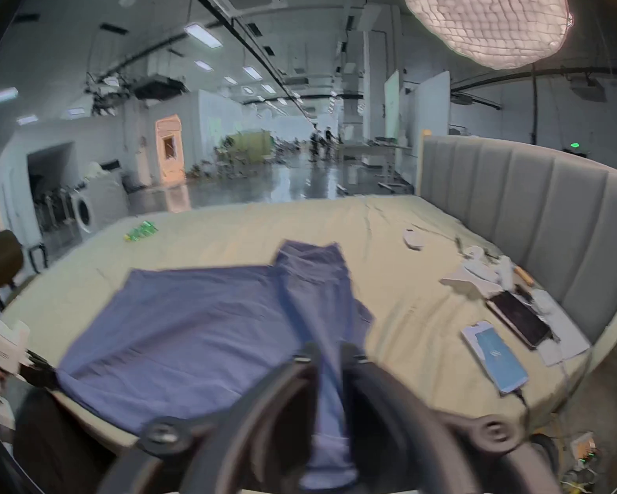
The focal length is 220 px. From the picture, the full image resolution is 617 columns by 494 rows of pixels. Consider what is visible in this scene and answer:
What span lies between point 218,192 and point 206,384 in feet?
14.500

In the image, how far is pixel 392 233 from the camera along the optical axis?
2.317 ft

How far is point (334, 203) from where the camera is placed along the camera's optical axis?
3.453 feet

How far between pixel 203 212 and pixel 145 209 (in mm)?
3853

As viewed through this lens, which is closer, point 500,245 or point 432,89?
point 500,245

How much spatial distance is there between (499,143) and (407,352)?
2.266ft

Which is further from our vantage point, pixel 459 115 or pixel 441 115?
pixel 459 115

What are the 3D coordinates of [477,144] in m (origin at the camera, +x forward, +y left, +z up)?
(0.586, -0.592, 0.370)

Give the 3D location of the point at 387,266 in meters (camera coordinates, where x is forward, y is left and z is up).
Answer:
(0.532, -0.196, -0.049)

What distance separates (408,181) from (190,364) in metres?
4.131

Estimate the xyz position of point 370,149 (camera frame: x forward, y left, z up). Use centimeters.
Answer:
(306.5, -90.7, 147.0)

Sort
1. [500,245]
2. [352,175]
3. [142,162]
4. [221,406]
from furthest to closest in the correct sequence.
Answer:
[142,162], [352,175], [500,245], [221,406]

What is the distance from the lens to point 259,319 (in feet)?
1.311

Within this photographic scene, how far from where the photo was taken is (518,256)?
44.8cm

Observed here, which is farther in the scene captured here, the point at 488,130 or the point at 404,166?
the point at 488,130

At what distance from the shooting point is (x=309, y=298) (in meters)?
0.440

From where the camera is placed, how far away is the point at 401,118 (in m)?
3.351

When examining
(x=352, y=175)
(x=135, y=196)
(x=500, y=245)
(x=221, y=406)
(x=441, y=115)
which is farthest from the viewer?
(x=135, y=196)

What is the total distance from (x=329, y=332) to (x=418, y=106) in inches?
150.31

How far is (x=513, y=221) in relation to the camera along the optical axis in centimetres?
46.3

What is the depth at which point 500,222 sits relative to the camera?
20.59 inches

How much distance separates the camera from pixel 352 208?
96.9 centimetres

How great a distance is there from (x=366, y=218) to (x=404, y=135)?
11.162 ft
